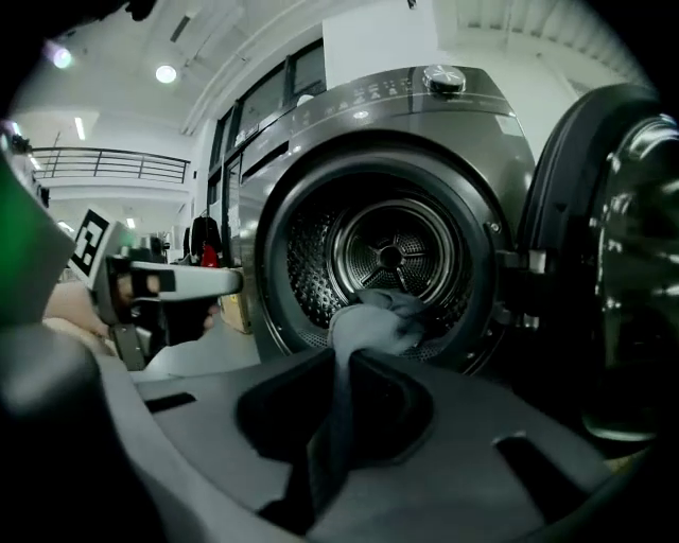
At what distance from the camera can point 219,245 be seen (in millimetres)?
2563

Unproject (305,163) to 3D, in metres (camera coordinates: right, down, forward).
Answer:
(-0.060, -0.189, 0.249)

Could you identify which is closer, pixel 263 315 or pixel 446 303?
pixel 263 315

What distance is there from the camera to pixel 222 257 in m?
2.649

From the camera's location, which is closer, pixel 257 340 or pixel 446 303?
pixel 257 340

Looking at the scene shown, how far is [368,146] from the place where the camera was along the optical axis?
20.3 cm

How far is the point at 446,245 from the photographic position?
547mm

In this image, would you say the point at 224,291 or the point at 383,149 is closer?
the point at 224,291

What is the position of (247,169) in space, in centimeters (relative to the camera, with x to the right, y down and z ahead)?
(-23.0, -25.7, 33.3)

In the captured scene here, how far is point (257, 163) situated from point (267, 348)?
1.492 feet

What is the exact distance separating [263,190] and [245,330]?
3.545 feet

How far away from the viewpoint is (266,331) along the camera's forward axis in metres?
0.358

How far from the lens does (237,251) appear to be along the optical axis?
2493 mm

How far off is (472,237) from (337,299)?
24.79 inches

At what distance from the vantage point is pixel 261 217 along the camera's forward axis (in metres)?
0.314

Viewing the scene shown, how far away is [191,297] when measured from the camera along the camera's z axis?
11.3 centimetres

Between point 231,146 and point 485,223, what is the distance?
13.091ft

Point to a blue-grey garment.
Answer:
(375,315)
